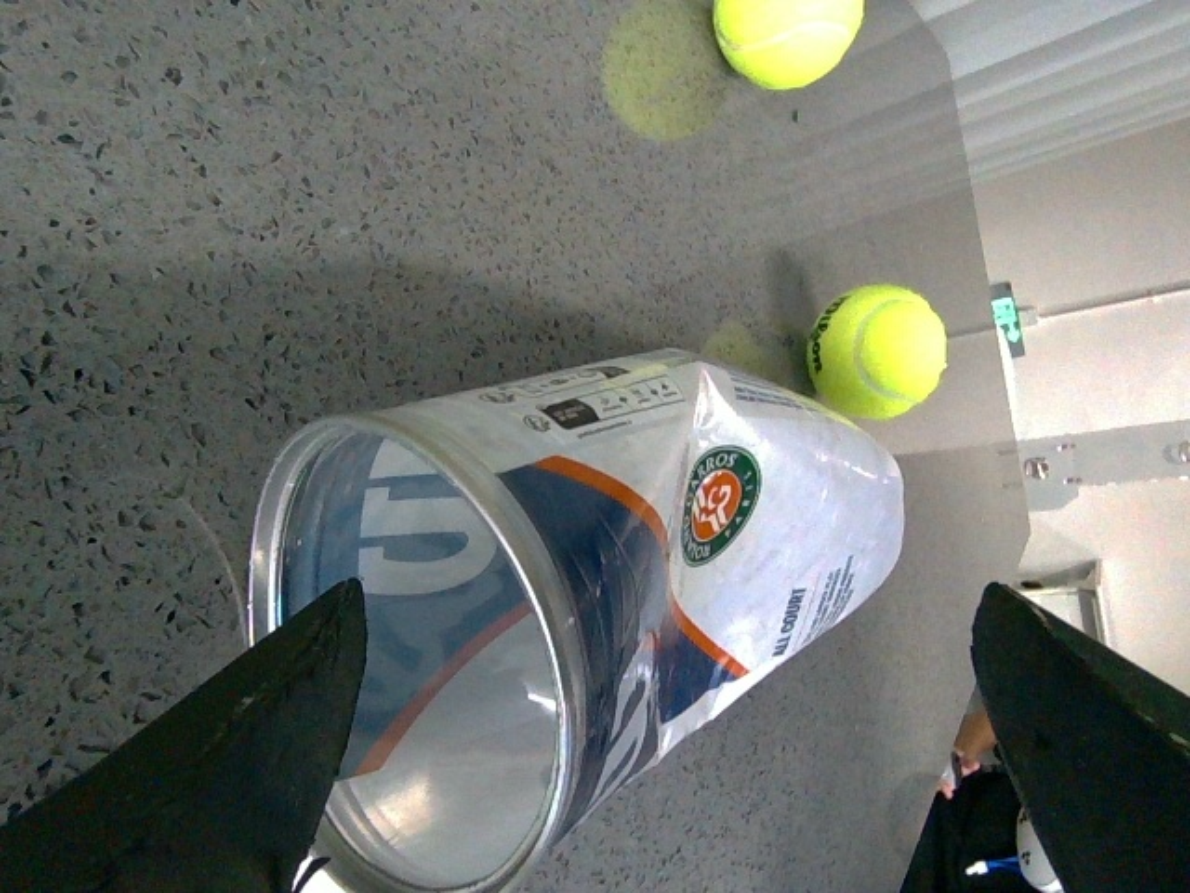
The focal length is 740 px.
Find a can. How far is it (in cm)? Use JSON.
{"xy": [564, 631], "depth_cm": 10.4}
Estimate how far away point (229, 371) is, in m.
0.141
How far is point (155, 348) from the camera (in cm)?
13.1
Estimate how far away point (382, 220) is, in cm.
17.5
